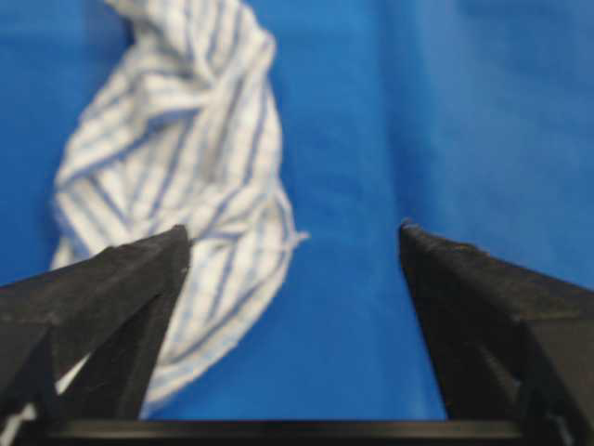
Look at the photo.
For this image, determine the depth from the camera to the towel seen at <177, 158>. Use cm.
33.4 cm
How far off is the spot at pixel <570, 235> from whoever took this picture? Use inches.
13.8 in
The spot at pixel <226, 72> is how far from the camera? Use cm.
33.1 cm
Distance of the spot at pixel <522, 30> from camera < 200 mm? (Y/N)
N
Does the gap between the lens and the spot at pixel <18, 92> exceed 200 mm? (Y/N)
Y
